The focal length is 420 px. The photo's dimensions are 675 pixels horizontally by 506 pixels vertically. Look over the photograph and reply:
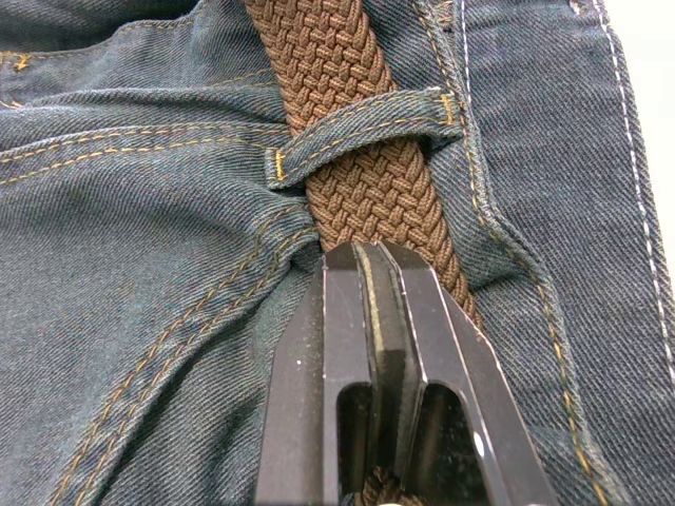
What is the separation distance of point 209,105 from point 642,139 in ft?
0.356

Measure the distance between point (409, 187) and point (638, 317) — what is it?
54mm

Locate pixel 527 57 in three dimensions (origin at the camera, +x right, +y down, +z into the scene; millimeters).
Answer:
(50, -50, 106)

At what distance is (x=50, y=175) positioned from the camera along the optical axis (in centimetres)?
10.7

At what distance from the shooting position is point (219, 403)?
3.36 inches

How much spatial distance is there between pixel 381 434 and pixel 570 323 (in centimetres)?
4.8

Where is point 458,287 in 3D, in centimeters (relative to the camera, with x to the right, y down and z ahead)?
(2.7, 0.8, 9.1)

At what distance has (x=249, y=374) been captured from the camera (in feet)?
0.295

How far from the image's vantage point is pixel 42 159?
4.26 inches

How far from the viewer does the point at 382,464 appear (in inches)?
2.66

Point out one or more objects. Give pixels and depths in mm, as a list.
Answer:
- braided belt (359,159): 96 mm

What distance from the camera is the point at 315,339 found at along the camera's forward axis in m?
0.062

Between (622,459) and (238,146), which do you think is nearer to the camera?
(622,459)

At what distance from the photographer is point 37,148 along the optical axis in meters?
0.109

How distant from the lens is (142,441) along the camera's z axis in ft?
0.270

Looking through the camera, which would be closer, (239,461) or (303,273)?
(239,461)

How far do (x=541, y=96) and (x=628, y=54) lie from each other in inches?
0.87
